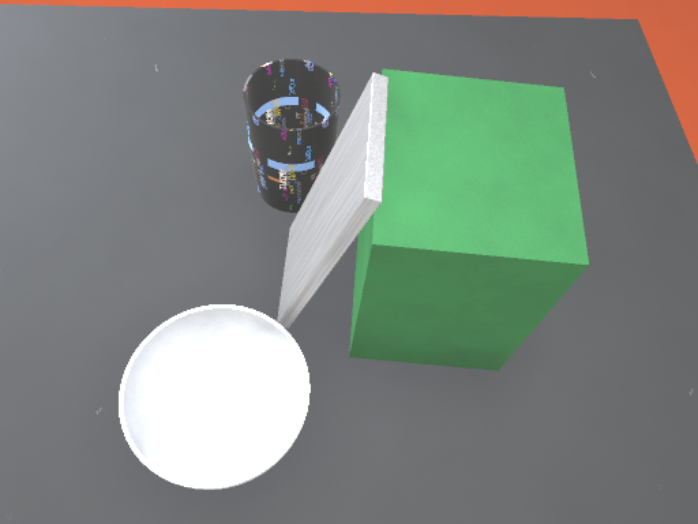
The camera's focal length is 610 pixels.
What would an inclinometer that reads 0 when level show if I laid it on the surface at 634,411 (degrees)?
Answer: 0 degrees
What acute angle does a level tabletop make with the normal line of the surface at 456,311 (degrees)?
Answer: 0 degrees
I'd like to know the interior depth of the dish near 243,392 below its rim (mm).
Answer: 23 millimeters
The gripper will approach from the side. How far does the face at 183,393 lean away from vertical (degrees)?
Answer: 90 degrees
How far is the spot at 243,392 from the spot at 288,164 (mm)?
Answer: 126 millimeters
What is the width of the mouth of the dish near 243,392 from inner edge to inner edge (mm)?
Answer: 88 millimeters
